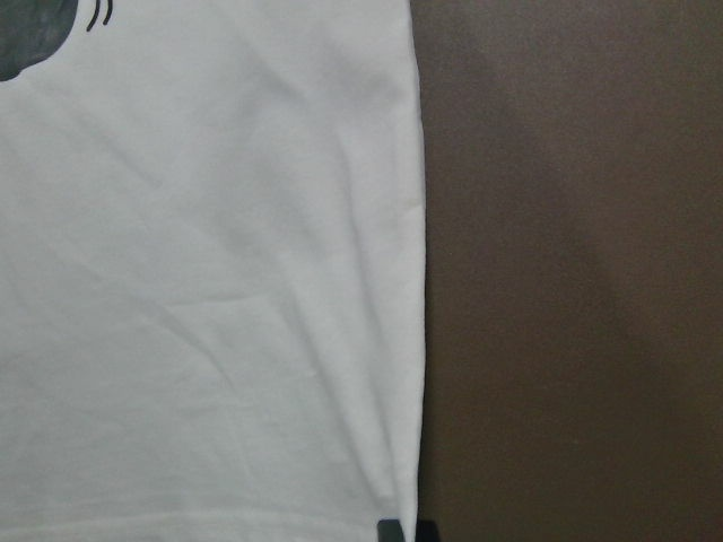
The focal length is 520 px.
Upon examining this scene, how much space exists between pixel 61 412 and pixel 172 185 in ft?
0.421

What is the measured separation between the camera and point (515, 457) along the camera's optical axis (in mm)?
217

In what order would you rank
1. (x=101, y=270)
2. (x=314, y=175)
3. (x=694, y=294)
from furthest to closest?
(x=101, y=270), (x=314, y=175), (x=694, y=294)

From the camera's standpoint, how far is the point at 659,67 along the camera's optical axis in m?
0.203

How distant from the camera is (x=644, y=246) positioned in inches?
8.05

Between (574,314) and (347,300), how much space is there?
0.309 feet

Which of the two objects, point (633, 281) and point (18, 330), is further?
point (18, 330)

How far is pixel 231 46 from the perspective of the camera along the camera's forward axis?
0.807ft

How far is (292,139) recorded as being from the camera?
9.39 inches

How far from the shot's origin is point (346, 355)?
228 mm

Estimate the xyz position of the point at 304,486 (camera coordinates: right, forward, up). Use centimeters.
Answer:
(-2.7, 23.7, -9.8)

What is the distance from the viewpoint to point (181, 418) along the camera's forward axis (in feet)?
0.823

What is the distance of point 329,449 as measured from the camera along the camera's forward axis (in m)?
0.233

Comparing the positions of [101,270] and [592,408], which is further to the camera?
[101,270]

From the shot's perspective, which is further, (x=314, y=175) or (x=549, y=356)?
(x=314, y=175)

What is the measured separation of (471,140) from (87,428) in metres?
0.230

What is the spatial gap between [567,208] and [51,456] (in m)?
0.275

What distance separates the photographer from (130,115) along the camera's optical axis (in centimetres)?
25.8

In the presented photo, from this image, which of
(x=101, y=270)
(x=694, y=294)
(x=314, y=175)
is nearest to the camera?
(x=694, y=294)

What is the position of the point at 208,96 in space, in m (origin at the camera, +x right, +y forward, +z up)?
(-0.074, 0.249, 0.082)

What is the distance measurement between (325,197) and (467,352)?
92 millimetres

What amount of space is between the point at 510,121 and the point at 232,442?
19.0 centimetres

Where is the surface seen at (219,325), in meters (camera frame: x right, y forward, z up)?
(-0.068, 0.247, -0.027)
